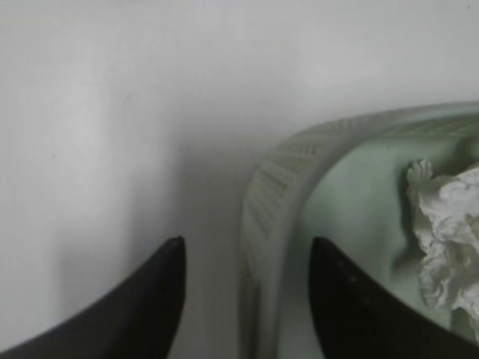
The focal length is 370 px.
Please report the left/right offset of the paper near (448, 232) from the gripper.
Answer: 0.087 m to the right
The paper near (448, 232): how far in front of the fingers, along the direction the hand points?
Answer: 0.040 m
